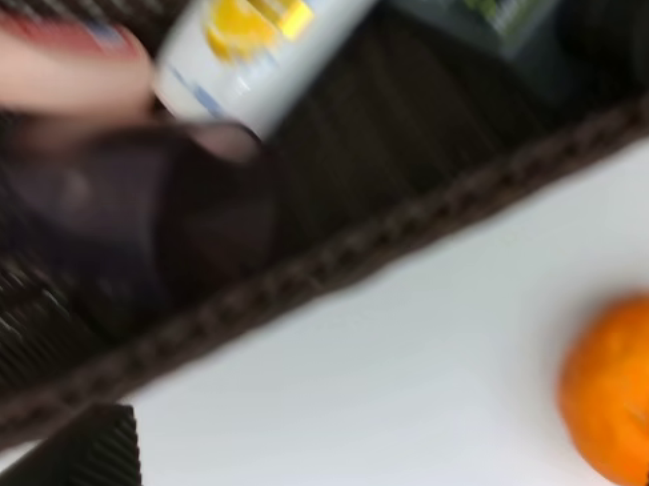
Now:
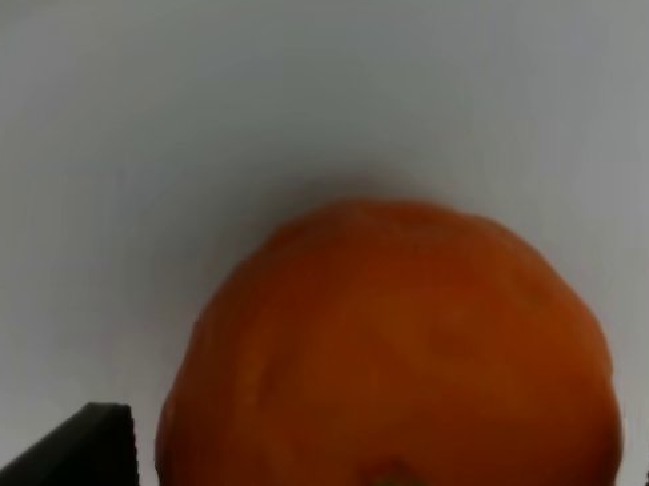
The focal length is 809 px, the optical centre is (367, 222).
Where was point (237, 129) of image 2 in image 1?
[569, 281]
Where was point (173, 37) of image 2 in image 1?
[539, 241]
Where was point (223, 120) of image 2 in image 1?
[562, 277]
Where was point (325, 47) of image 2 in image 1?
[609, 242]
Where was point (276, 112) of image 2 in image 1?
[587, 272]
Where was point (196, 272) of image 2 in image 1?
[553, 347]
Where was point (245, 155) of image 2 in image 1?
[574, 292]
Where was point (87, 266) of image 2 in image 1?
[502, 345]
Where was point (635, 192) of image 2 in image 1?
out of view
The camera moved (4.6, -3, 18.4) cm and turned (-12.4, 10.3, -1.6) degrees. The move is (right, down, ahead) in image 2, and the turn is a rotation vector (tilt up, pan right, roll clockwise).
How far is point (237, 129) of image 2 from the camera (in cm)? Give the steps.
Same point in image 1: (569, 281)
Lens distortion: small
Without the rotation = (569, 281) rotated by (12.4, -10.3, 1.6) degrees = (421, 109)
Shift in x = 421 − 237 = 184 px
Pixels from centre = 421 − 367 = 54 px
Depth = (focal length × move right − pixels from centre × move ahead) / shift = (809 × 4.6 − 54 × 18.4) / 184 = (3721.4 − 993.6) / 184 = 2727.8 / 184 = 14.8 cm
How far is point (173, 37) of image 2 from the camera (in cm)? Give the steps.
Same point in image 1: (539, 241)
Lens distortion: small
Without the rotation = (539, 241) rotated by (12.4, -10.3, 1.6) degrees = (394, 68)
Shift in x = 394 − 173 = 221 px
Pixels from centre = 394 − 367 = 27 px
Depth = (focal length × move right − pixels from centre × move ahead) / shift = (809 × 4.6 − 27 × 18.4) / 221 = (3721.4 − 496.8) / 221 = 3224.6 / 221 = 14.6 cm
